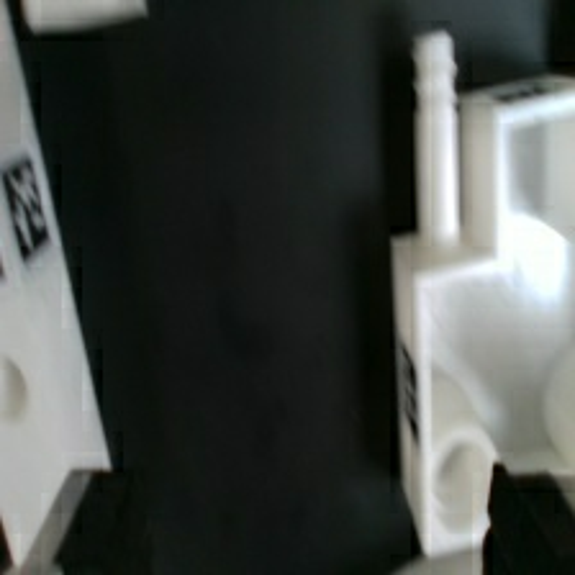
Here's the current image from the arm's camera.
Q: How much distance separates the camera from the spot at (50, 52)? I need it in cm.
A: Roughly 16.2 centimetres
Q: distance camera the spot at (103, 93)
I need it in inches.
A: Roughly 6.5 inches
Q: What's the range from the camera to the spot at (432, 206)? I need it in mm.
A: Roughly 161 millimetres
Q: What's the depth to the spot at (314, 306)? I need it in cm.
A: Roughly 18.6 centimetres
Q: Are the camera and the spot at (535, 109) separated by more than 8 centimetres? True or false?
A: True
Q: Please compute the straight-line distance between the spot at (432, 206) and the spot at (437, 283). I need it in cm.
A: Roughly 1.8 centimetres
